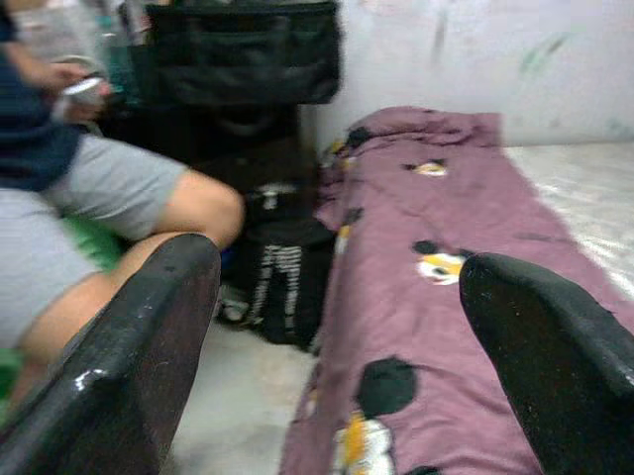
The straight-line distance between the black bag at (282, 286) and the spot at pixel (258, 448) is forty centimetres.
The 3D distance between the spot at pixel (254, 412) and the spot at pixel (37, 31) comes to one hundred eleven centimetres.
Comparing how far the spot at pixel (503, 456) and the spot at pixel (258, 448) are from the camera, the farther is the spot at pixel (258, 448).
